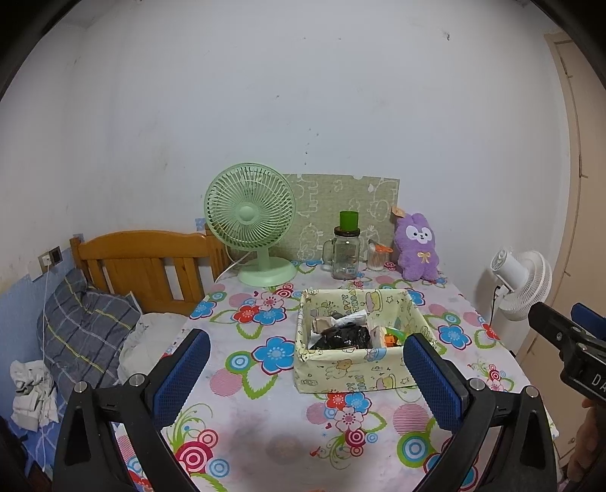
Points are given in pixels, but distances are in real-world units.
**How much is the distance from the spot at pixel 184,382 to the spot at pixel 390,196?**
~29.6 inches

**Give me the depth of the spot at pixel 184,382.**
~3.0 inches

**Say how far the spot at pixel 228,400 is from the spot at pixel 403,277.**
~22.5 inches

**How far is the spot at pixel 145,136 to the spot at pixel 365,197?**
~32.5 inches

